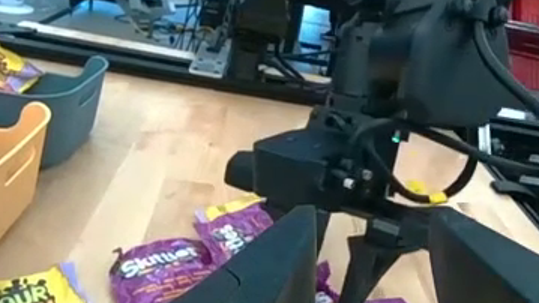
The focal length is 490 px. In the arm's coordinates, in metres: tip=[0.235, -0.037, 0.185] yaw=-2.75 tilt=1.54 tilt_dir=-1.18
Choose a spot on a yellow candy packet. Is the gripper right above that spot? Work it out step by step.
Yellow candy packet: at (30, 300)
Spot straight below the gripper: below the image
Offset right in the image ≈ -0.166 m
Offset up in the image ≈ 0.143 m
Image right, in the arm's axes = (cos(yaw), sin(yaw)) = (cos(-2.75), sin(-2.75)) = (-0.924, -0.382)
Image up, in the arm's axes = (-sin(yaw), cos(yaw)) = (0.382, -0.924)
Move = offset right × image right + offset up × image up = -0.166 × (-0.924, -0.382) + 0.143 × (0.382, -0.924) = (0.208, -0.069) m
Target = tip + move = (0.235, -0.037) + (0.208, -0.069) = (0.443, -0.106) m
Length of the move = √(0.208² + (-0.069)²) = 0.219 m
Lined up (within 0.02 m)? 0.219 ≥ 0.02, so no
